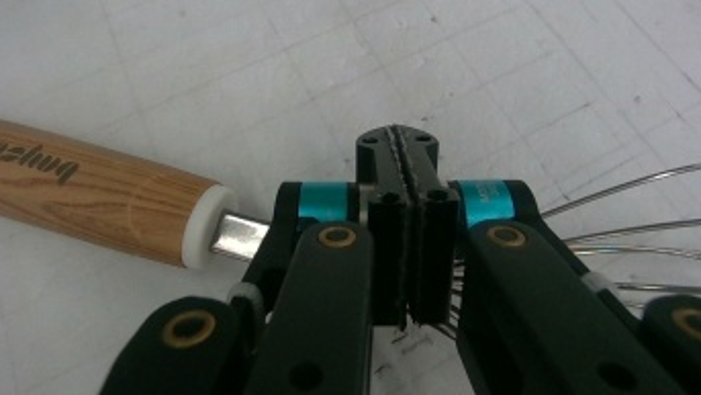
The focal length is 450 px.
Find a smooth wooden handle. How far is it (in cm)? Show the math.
Pixel: (66, 185)
Endpoints: (42, 226), (67, 139)
Size in pixels = √((67 − 42)² + (226 − 139)²) = 91 px
Real size ≈ 2.1 cm
Depth = focal length × real size ÷ size in pixels = 450 × 2.1 ÷ 91 = 10.4 cm
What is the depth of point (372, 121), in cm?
12.9
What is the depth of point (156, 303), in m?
0.110
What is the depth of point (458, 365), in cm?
10.4
